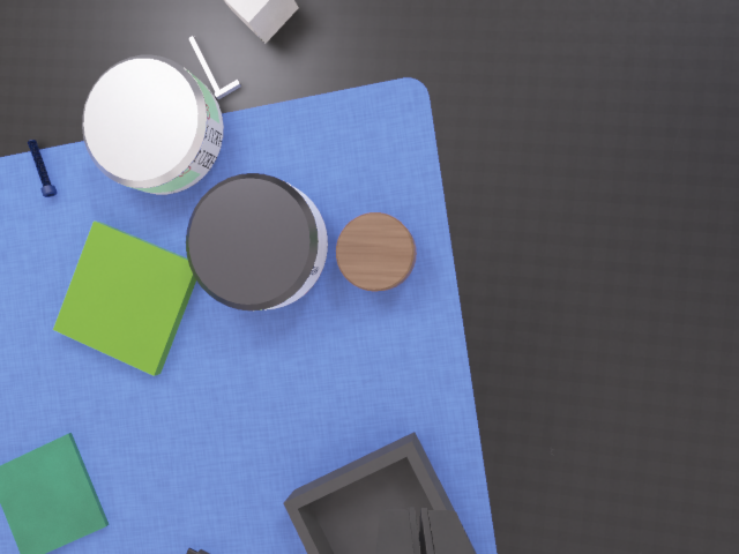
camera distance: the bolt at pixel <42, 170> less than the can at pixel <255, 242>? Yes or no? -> no
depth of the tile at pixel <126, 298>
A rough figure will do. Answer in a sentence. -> From where the picture was taken, the tile at pixel <126, 298> is about 40 cm away.
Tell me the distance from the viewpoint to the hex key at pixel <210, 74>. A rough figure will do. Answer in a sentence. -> The hex key at pixel <210, 74> lies at roughly 40 cm from the camera.
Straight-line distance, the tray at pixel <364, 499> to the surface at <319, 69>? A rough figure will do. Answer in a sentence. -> The straight-line distance between the tray at pixel <364, 499> and the surface at <319, 69> is 28 cm.
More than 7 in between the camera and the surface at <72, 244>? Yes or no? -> yes
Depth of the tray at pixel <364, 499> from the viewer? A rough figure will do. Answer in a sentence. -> The depth of the tray at pixel <364, 499> is 38 cm.
